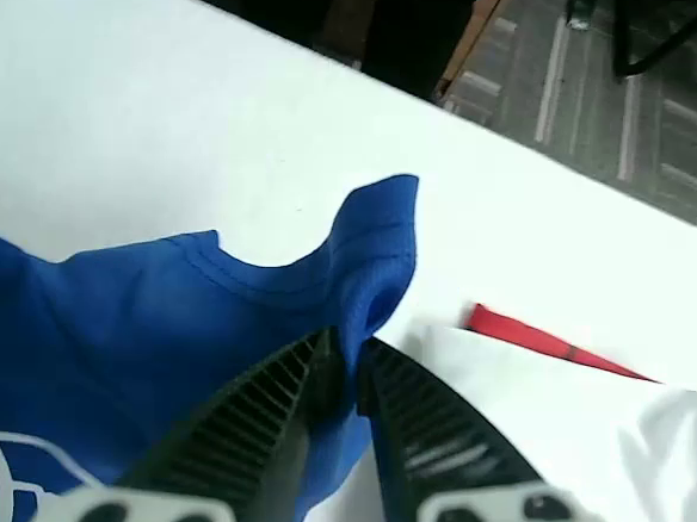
**How far into the scene is the spot at pixel (x=43, y=225), counting from the camera? Roughly is fine.**
Roughly 0.26 metres.

**depth from camera for the spot at pixel (x=217, y=87)
Roughly is fine.**
Maybe 0.31 metres.

**how far away is the spot at pixel (x=495, y=207) from the camera in this shot
Roughly is fine.**
Close to 0.31 metres.

**Which of these two is further from the camera: the spot at pixel (x=235, y=76), the spot at pixel (x=96, y=345)?**
Looks like the spot at pixel (x=235, y=76).

**In terms of depth, which comes first from the camera: the spot at pixel (x=258, y=45) or the spot at pixel (x=291, y=386)?**
The spot at pixel (x=291, y=386) is nearer the lens.

